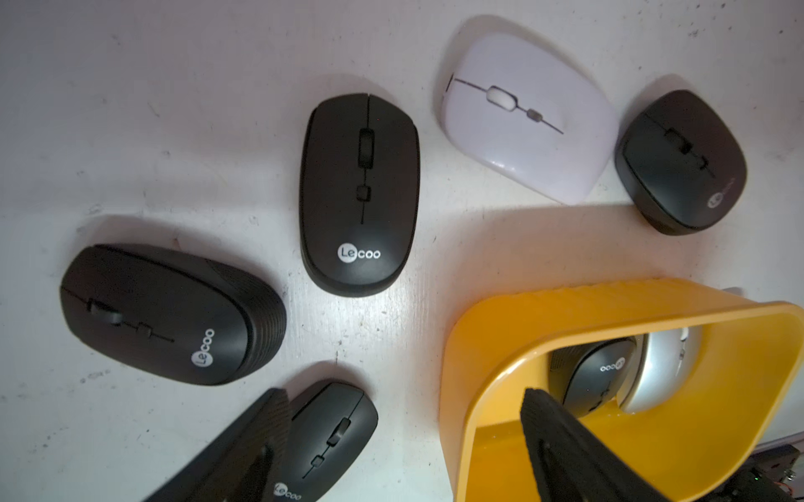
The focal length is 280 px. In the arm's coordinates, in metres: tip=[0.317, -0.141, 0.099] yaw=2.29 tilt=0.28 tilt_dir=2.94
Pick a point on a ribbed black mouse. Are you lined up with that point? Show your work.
Ribbed black mouse: at (166, 312)
Where the gripper would land: (372, 289)
Gap right in the image: about -0.097 m
Gap up in the image: about 0.012 m, ignoring height (the point only appears below the landing spot because of the viewpoint)
Image right, in the arm's axes = (cos(yaw), sin(yaw)) = (cos(2.29), sin(2.29)) = (-0.659, 0.752)
Image up, in the arm's axes = (-sin(yaw), cos(yaw)) = (-0.752, -0.659)
Move = gap right * image right + gap up * image up = -0.097 * (-0.659, 0.752) + 0.012 * (-0.752, -0.659) = (0.055, -0.081) m
Goal = tip + move = (0.317, -0.141) + (0.055, -0.081) = (0.372, -0.222) m
Distance to move = sqrt(0.055^2 + (-0.081)^2) = 0.098 m
Lined up (within 0.02 m)? 0.098 >= 0.02, so no
